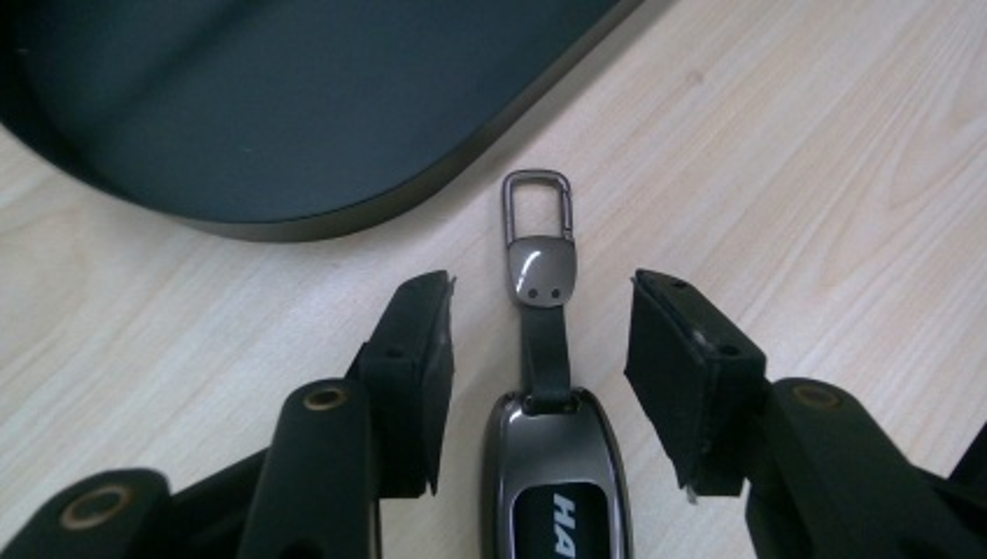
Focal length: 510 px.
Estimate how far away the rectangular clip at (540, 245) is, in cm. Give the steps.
Physical size ≈ 4.2 cm
Endpoints: (535, 172), (545, 306)
Apparent size = √((545 − 535)² + (306 − 172)²) = 134 px
Distance from the camera = focal length × physical size ÷ apparent size = 510 × 4.2 ÷ 134 = 16.0 cm
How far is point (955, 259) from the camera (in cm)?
17.6
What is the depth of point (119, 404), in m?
0.138
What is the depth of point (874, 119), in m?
0.178
